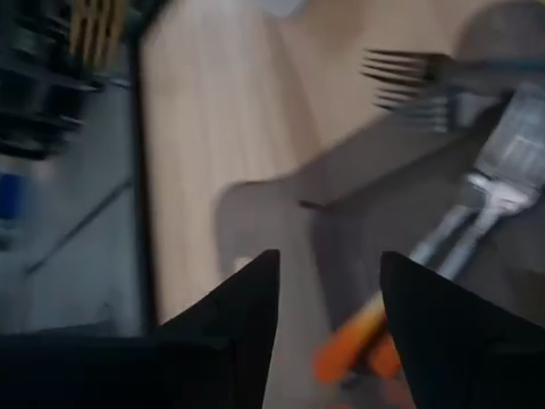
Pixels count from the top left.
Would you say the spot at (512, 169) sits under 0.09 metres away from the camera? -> No.
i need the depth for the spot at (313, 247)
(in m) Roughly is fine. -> 0.28
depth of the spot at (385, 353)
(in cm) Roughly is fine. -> 22
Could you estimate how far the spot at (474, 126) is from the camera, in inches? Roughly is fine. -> 8
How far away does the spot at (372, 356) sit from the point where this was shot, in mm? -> 223
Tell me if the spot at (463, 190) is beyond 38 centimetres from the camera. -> No.
